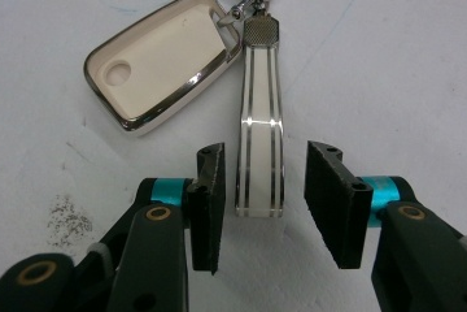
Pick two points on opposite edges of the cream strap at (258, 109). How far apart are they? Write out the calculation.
Real size: about 1.5 cm
Opposite edges: (241, 109), (280, 109)
Apparent size = 280 - 241 = 39 px
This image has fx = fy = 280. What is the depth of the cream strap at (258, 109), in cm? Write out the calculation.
Distance from the camera = focal length * real size / apparent size = 280 * 1.5 / 39 = 10.8 cm
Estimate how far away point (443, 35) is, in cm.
13.6
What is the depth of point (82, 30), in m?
0.14
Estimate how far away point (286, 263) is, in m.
0.11
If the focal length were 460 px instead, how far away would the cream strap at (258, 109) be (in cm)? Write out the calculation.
Distance from the camera = focal length * real size / apparent size = 460 * 1.5 / 39 = 17.7 cm
